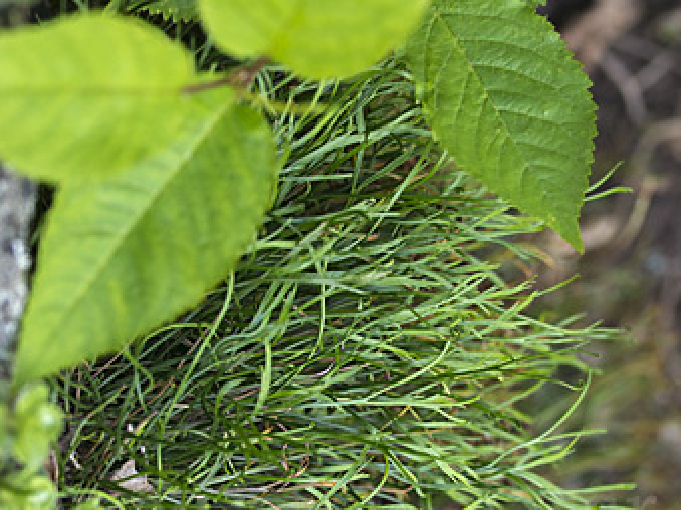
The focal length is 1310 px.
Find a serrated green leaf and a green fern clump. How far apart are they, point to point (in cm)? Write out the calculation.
Serrated green leaf: at (147, 237), depth ≈ 21.6 cm
Green fern clump: at (328, 446), depth ≈ 28.2 cm
Offset across the image ≈ 4.6 cm
Depth offset = 28.2 - 21.6 = 6.6 cm
Straight-line distance = √(offset across the image² + depth offset²) = √(4.6² + 6.6²) = 8.0 cm
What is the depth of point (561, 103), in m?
0.258
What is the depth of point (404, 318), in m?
0.277
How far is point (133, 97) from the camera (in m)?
0.210
